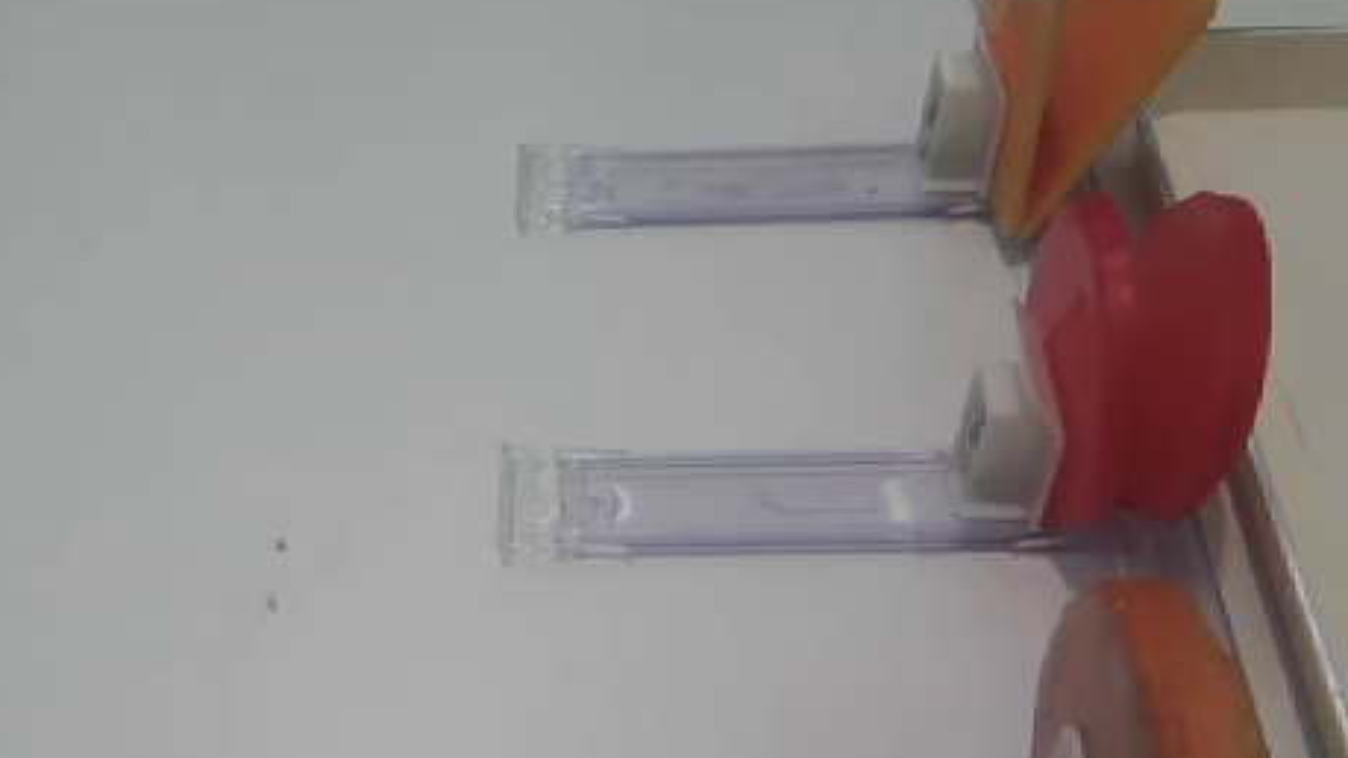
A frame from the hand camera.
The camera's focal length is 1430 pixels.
Cropping in from just one edge, from which edge, top or bottom, would the cheese at (1088, 45) survive longer than the tomato slices at (1155, 354)?
Options: bottom | top
bottom
In an upside-down mirrored copy of this picture, flipped only top to bottom, which half holds the cheese at (1088, 45): right or left?
Options: right | left
right
If you convert top-origin pixel y to y-up coordinates using y' = height - y, which has the larger y', the cheese at (1088, 45) or the tomato slices at (1155, 354)?
Options: the tomato slices | the cheese
the cheese
